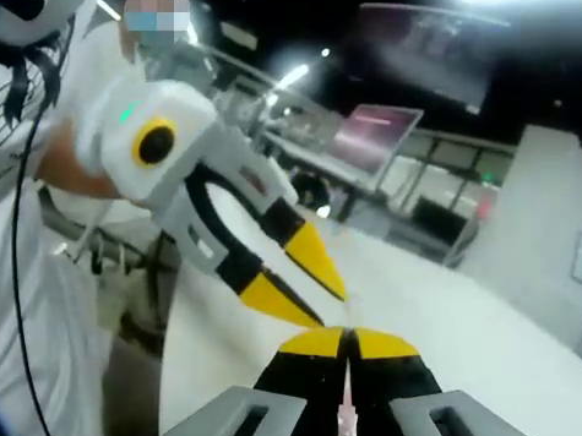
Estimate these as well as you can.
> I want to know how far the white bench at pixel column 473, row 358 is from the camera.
263 millimeters.
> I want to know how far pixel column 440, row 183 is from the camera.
3672 millimeters.
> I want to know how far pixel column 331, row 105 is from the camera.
4648 millimeters.
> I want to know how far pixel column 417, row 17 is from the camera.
582 millimeters.
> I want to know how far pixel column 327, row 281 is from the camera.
144 millimeters.
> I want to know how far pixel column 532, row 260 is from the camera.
1764 millimeters.
